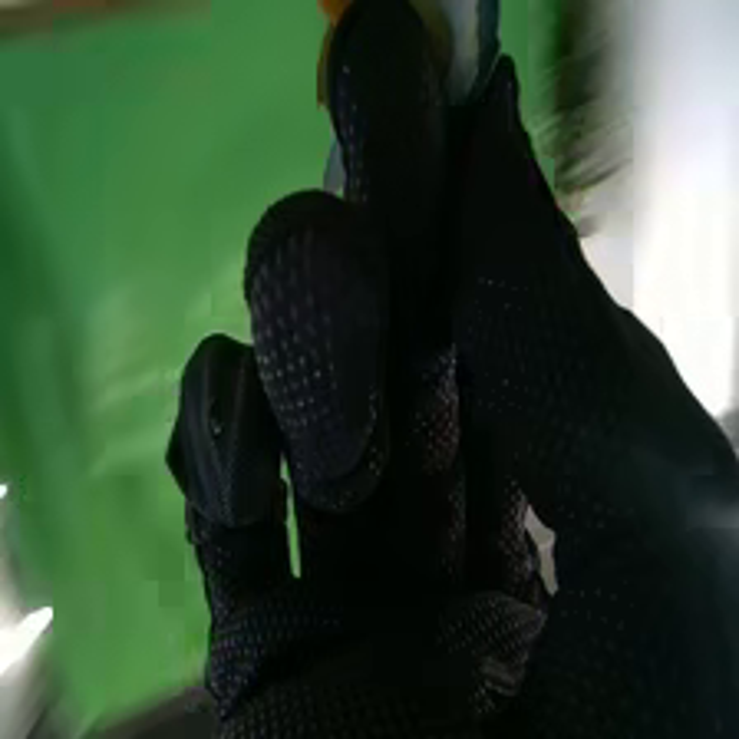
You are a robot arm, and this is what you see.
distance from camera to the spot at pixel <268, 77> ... 37.9 centimetres
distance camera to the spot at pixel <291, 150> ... 40.1 centimetres
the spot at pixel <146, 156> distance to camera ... 37.5 centimetres
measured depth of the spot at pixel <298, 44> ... 37.9 centimetres
